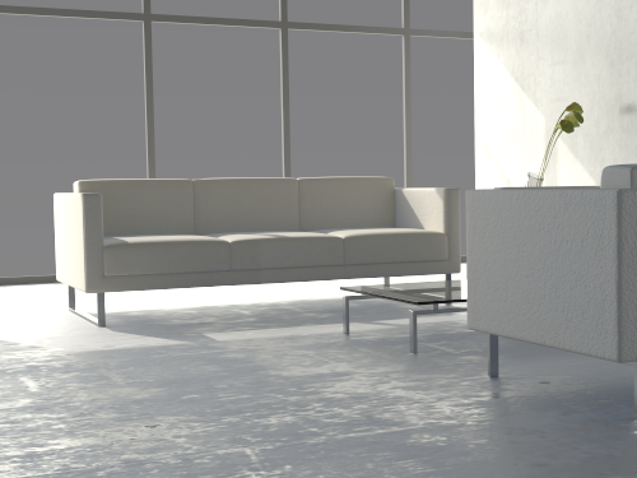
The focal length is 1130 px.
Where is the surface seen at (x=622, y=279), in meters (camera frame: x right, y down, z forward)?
(0.76, 0.10, 2.77)

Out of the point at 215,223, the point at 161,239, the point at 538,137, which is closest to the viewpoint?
the point at 161,239

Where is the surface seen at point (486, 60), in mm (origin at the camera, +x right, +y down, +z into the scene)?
(1092, -1165, 7324)

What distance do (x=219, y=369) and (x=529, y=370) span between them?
3.41 ft

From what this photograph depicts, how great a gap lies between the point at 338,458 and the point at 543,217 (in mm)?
963

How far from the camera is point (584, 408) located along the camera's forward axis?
300 centimetres

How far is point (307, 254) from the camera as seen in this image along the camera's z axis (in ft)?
17.9

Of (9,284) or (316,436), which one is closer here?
(316,436)

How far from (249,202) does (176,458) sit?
3.43m

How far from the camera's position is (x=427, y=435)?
2.74m

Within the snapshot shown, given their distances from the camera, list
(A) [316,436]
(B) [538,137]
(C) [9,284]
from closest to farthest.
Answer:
(A) [316,436], (B) [538,137], (C) [9,284]

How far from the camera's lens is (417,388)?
338 centimetres

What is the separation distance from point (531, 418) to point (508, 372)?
72 centimetres

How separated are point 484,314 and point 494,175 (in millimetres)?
3967

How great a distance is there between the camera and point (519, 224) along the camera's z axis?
320 cm

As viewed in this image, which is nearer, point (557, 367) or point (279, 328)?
point (557, 367)

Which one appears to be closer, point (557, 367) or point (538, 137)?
point (557, 367)

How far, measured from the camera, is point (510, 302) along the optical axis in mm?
3261

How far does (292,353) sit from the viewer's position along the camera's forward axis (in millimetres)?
4158

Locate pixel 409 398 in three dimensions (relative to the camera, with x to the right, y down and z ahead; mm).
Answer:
(261, 457, 3225)

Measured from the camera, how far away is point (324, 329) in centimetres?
483

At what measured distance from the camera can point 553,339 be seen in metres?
3.05

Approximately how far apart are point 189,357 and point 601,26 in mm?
3258
